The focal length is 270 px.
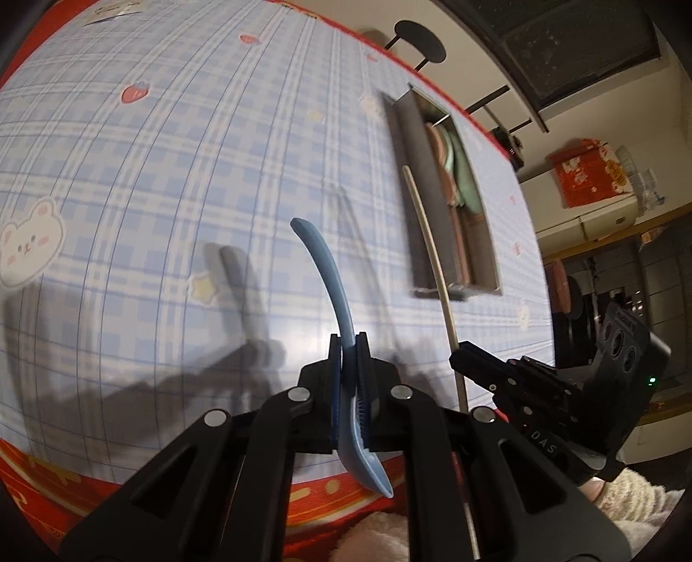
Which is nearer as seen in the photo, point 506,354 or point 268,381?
point 268,381

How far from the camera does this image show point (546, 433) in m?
0.10

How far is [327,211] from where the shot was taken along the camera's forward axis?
0.20 m

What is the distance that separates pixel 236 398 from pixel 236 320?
46mm

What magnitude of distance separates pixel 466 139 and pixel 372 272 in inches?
16.87

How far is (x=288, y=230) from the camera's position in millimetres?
178

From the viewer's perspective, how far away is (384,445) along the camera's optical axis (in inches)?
2.59

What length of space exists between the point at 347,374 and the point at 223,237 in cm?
11.0

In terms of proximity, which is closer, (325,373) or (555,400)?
(325,373)

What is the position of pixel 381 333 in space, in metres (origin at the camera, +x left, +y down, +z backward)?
(-0.028, 0.043, -0.204)

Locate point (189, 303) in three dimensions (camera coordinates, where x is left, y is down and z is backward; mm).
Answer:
(88, 14, -131)

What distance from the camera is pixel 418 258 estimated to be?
0.822 ft

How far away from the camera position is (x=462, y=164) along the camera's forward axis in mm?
315

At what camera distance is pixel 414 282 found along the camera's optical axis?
239 millimetres

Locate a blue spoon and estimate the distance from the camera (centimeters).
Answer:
(328, 276), 11.6 centimeters

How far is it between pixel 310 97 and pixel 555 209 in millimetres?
1922

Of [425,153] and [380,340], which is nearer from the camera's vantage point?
[380,340]

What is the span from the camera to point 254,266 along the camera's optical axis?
0.520ft
